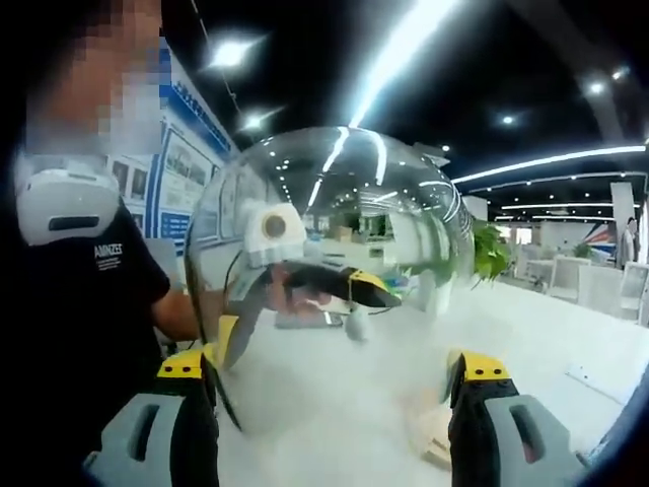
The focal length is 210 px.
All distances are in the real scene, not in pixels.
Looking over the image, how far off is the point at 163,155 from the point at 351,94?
2.31 meters

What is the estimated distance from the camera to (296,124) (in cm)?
309.2

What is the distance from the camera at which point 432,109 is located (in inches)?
88.74

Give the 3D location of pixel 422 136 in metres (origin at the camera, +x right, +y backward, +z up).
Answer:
(1.487, -3.008, 1.901)

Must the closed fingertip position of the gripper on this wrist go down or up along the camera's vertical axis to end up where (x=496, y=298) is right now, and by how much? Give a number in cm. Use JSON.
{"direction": "down", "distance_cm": 14.3}

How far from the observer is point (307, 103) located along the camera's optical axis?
253.2 centimetres

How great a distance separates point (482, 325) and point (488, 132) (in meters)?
3.37

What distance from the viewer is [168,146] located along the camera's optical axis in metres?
1.38

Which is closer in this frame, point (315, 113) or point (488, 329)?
point (488, 329)

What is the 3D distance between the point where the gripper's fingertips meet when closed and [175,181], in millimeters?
2310

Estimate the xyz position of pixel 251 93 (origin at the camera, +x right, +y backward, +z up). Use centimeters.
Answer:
(-113.6, -225.3, 218.5)

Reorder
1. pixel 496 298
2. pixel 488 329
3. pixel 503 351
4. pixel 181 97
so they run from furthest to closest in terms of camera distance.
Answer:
pixel 181 97, pixel 496 298, pixel 488 329, pixel 503 351

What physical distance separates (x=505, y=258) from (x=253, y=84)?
312.7cm

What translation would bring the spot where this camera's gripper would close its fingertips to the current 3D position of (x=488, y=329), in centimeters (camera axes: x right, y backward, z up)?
(39.4, -29.9, -15.2)

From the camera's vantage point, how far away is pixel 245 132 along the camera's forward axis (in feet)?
10.79

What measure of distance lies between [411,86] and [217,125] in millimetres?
2666

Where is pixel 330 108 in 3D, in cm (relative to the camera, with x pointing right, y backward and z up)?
(-4.7, -260.6, 204.7)

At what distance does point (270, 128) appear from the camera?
3.19m

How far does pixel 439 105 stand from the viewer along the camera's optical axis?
83.72 inches

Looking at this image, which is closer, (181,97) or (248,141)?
(181,97)

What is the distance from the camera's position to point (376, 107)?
2.50 metres

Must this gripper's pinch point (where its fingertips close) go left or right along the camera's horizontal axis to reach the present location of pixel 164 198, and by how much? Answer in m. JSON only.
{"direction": "left", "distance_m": 1.562}

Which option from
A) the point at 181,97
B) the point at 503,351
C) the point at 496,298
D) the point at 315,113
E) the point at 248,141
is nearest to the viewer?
the point at 503,351

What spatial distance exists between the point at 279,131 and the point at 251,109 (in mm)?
768

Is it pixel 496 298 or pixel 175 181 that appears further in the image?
pixel 175 181

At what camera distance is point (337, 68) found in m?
1.80

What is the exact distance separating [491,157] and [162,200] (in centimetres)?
487.5
